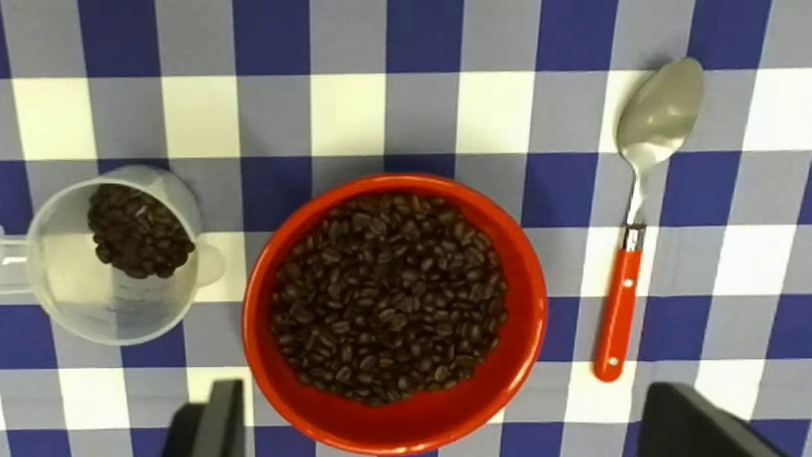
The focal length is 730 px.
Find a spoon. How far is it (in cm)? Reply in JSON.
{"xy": [621, 310], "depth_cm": 44.0}
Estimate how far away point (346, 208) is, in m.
0.396
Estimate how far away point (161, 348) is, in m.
0.457
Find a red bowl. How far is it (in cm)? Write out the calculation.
Position in the image: (529, 264)
Opposite edges: (241, 315), (546, 315)
Span in the image = 546 - 241 = 305 px
Real span ≈ 16.3 cm
Depth = focal length × real span / span in the image = 730 × 16.3 / 305 = 39.0 cm
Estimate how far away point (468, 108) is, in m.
0.403
